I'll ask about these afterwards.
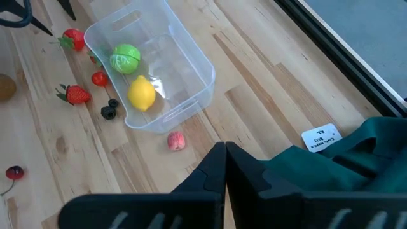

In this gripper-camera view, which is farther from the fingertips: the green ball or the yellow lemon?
The green ball

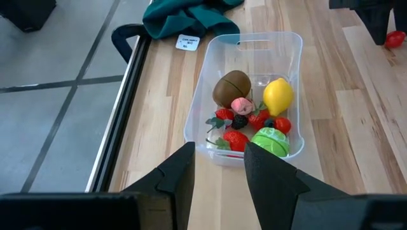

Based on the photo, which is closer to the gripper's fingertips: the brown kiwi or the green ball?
The green ball

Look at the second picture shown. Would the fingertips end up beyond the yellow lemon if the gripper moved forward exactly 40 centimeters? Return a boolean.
True

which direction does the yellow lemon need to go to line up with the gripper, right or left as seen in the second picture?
Left

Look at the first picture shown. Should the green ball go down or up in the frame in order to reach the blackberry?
Down

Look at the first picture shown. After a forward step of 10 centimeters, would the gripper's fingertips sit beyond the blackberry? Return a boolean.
False

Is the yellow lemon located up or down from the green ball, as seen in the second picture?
Up

